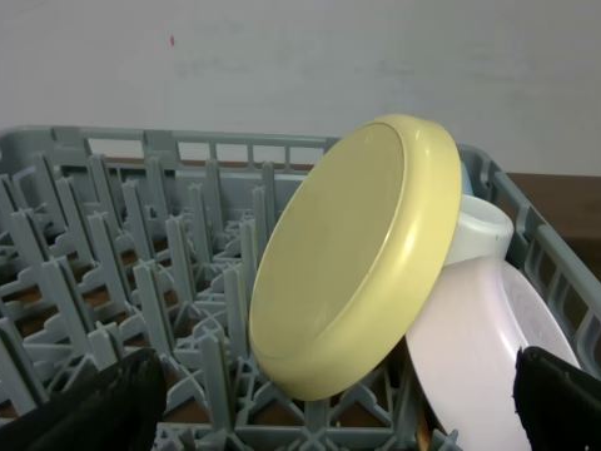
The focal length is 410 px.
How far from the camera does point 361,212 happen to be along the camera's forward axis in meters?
0.208

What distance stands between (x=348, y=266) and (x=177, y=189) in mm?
314

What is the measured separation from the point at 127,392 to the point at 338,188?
0.184 m

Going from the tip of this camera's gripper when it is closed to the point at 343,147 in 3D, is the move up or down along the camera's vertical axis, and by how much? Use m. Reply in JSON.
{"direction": "up", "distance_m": 0.088}

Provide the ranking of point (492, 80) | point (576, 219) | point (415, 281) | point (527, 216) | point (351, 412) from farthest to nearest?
point (492, 80) → point (576, 219) → point (527, 216) → point (351, 412) → point (415, 281)

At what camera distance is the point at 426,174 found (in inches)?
7.33

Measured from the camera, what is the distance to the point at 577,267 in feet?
0.770

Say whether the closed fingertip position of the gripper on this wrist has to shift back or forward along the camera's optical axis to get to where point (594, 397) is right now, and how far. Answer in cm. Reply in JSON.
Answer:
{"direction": "back", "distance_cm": 3.0}

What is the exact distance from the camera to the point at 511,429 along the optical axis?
6.57 inches

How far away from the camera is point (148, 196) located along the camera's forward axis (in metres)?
0.466

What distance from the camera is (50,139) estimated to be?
1.453ft

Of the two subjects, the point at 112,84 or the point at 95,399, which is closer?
the point at 95,399

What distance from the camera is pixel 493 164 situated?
374 mm

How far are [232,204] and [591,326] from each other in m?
0.352

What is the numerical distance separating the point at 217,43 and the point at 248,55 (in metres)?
0.041

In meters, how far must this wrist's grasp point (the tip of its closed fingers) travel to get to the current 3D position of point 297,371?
0.112

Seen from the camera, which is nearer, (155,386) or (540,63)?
(155,386)

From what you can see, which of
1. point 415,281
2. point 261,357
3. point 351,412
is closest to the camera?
point 415,281

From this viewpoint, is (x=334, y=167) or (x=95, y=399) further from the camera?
(x=334, y=167)

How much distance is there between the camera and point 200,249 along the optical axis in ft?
1.222

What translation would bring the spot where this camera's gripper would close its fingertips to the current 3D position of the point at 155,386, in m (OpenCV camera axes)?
(-0.043, 0.005, 0.007)

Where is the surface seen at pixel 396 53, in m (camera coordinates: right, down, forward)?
(0.125, -0.224, 0.518)

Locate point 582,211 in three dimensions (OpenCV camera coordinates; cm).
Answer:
(36.5, -1.9, 49.2)

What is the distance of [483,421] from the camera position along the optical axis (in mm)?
171

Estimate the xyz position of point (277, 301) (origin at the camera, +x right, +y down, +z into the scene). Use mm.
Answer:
(-13, 46, 248)

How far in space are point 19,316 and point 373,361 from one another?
291mm

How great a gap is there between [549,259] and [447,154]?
0.158 metres
